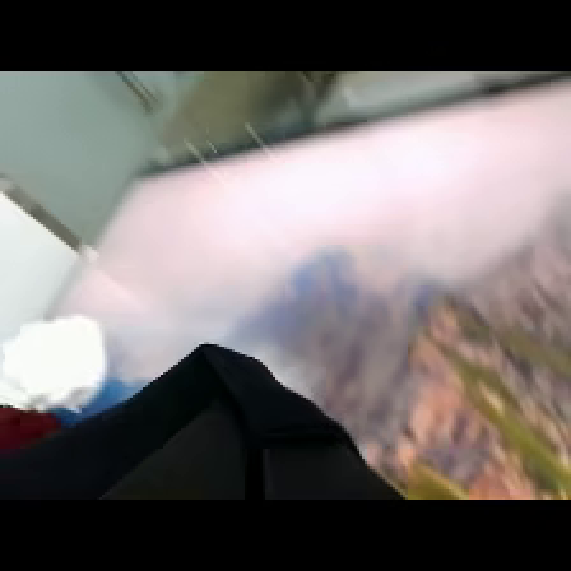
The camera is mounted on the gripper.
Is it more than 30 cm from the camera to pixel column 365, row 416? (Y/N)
Y

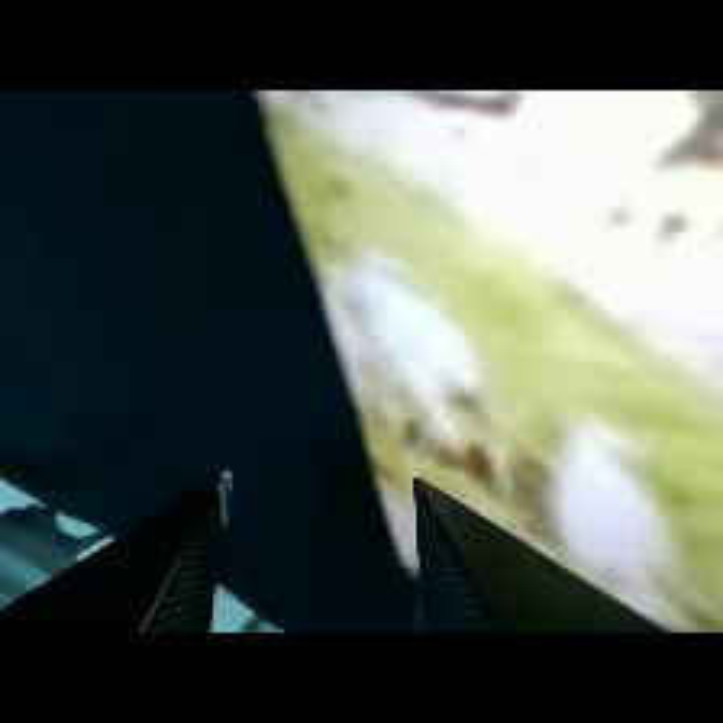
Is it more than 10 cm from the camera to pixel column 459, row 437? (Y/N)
Y

